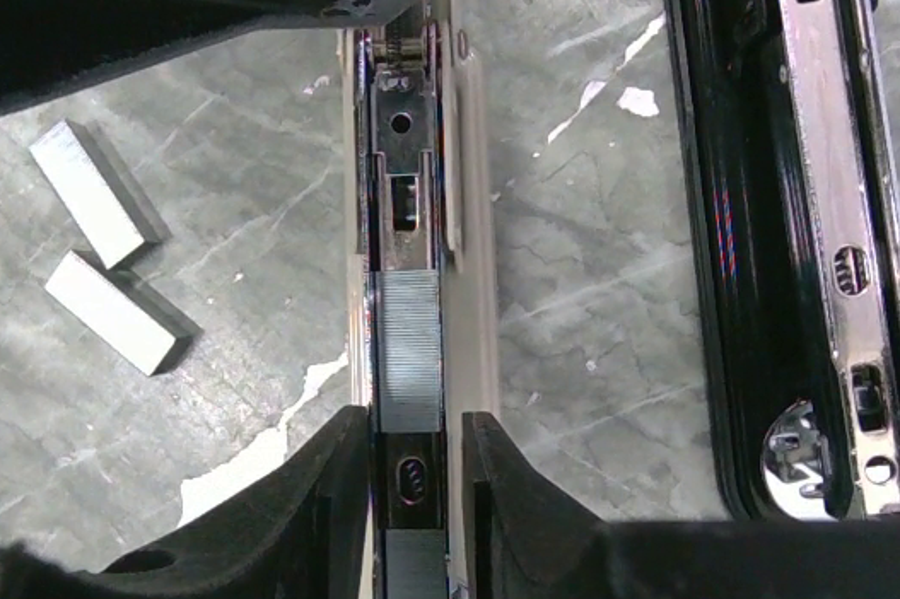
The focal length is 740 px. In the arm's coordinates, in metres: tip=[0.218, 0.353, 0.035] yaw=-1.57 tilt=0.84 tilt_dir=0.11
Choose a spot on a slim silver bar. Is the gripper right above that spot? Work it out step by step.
Slim silver bar: pixel (72, 162)
Where the gripper would land: (416, 427)
Error right in the image: about -0.086 m
Error up in the image: about 0.059 m
Image right, in the arm's axes = (cos(yaw), sin(yaw)) = (cos(-1.57), sin(-1.57)) = (0.001, -1.000)
Image up, in the arm's axes = (-sin(yaw), cos(yaw)) = (1.000, 0.001)
Move = error right * image right + error up * image up = -0.086 * (0.001, -1.000) + 0.059 * (1.000, 0.001) = (0.059, 0.086) m
Goal = tip + move = (0.218, 0.353) + (0.059, 0.086) = (0.277, 0.439) m
Length of the move = sqrt(0.059^2 + 0.086^2) = 0.104 m
Lined up (within 0.02 m)? 0.104 >= 0.02, so no
